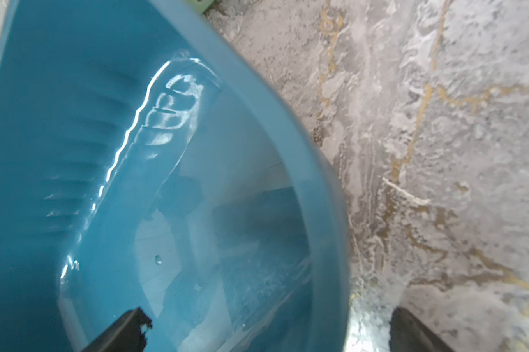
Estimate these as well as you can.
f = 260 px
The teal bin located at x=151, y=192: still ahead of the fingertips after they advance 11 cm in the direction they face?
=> no
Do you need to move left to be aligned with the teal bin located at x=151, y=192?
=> yes
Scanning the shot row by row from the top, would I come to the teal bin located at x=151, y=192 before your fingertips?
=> yes
